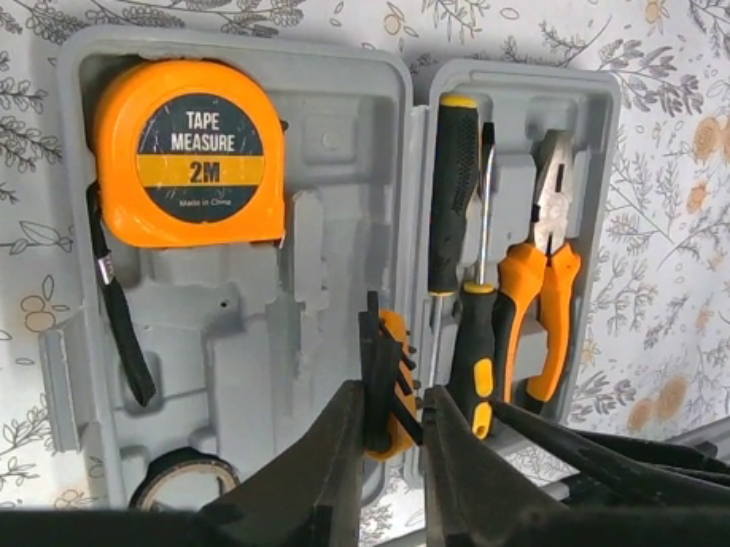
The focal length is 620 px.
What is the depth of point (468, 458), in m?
0.098
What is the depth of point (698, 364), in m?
0.500
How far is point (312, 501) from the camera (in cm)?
8.1
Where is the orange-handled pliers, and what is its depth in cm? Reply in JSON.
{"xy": [539, 267], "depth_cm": 30.5}
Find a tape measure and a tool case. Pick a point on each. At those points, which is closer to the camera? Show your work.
Tape measure: at (186, 129), depth: about 18.7 cm
Tool case: at (247, 328), depth: about 23.2 cm
Depths: 18.7 < 23.2
Closer to the camera: tape measure
